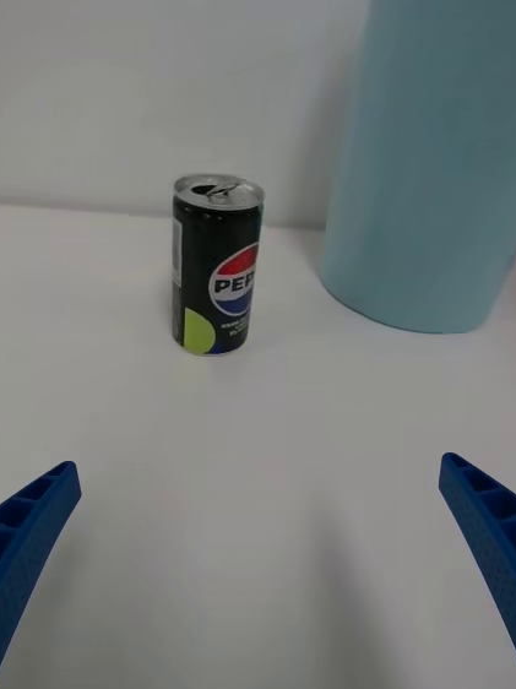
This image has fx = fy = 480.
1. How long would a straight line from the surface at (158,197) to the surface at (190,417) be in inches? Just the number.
11.2
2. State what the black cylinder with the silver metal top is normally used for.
It is normally used to hold a drink.
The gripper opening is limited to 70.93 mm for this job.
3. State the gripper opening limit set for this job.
70.93 mm
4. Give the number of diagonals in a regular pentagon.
Five diagonals
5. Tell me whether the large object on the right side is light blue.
Yes, the large object on the right is light blue.
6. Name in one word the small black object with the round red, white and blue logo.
Can
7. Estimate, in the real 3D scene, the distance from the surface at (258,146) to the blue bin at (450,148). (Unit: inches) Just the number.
8.4
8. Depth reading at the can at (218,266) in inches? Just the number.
10.8
